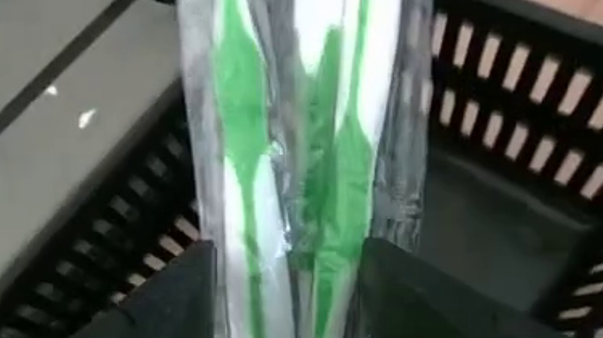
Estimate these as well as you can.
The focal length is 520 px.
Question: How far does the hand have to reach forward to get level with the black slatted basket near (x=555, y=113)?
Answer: 22mm

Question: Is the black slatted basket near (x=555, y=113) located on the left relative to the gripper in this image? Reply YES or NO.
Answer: NO

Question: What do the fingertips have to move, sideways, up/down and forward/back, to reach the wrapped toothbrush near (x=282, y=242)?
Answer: Left 1mm, up 4mm and back 1mm

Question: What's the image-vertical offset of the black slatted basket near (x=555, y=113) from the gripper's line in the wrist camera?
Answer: Up 26mm

